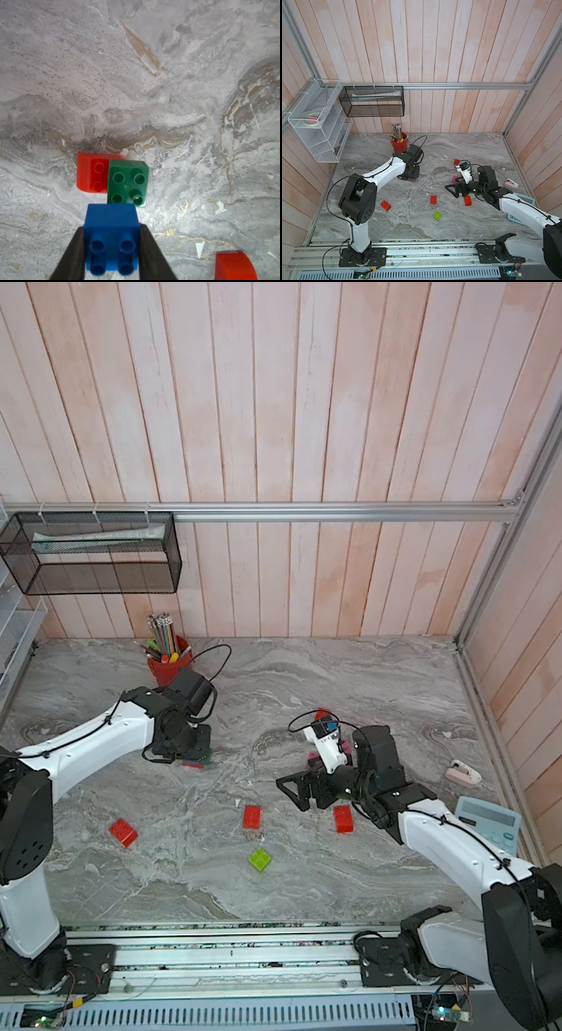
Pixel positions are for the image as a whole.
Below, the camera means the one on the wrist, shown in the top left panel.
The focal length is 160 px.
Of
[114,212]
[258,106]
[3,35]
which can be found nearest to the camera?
[114,212]

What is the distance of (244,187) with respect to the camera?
0.19 m

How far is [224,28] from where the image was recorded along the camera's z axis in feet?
0.54

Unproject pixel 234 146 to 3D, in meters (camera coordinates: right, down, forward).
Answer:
(0.093, 0.007, 0.179)

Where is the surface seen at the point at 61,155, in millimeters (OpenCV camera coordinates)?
(-78, 15, 145)

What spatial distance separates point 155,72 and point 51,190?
150 mm

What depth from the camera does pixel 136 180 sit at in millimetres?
124

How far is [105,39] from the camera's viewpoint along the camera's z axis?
0.14m

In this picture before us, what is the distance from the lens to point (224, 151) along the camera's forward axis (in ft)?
0.58

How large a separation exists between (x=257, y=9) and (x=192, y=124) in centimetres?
11.1

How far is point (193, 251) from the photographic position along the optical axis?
0.605 feet

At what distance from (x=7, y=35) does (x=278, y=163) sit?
28.9cm

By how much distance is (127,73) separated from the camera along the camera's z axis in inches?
5.90

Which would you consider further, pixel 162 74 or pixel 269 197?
pixel 269 197

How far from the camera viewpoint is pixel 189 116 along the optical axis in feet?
0.55

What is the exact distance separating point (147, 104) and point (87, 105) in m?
0.06

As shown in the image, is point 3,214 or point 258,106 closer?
point 3,214
